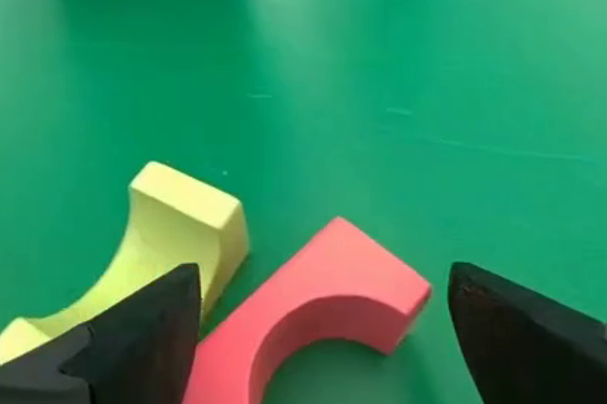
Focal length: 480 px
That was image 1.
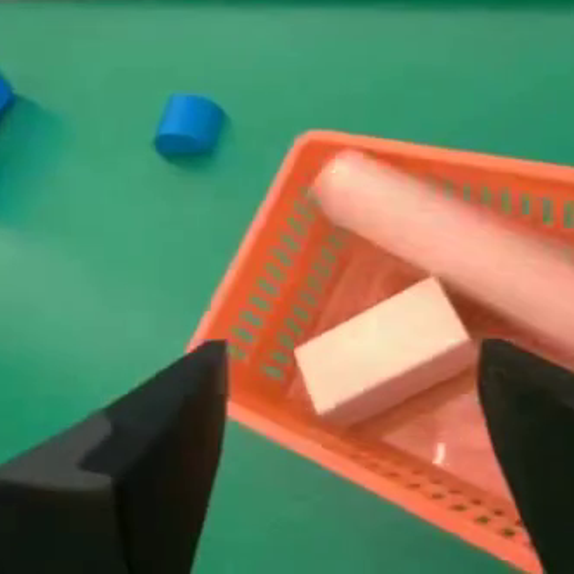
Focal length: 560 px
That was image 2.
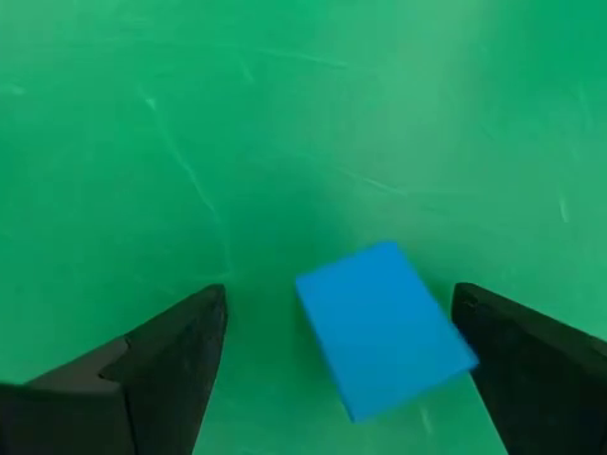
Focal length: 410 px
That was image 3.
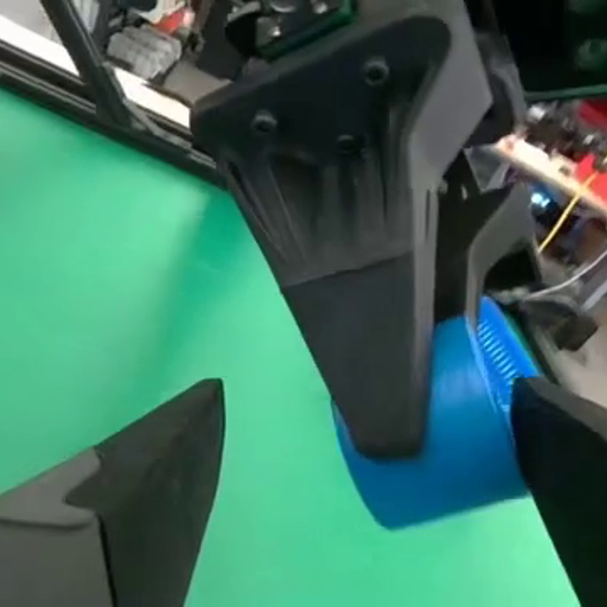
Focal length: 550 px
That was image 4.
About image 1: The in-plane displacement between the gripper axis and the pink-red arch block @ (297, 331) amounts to 0.6 cm left and 1.3 cm down.
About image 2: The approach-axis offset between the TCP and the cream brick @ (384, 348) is 7.6 cm.
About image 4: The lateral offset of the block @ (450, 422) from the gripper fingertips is 1.6 cm right.
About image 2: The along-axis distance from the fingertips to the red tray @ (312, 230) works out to 12.5 cm.
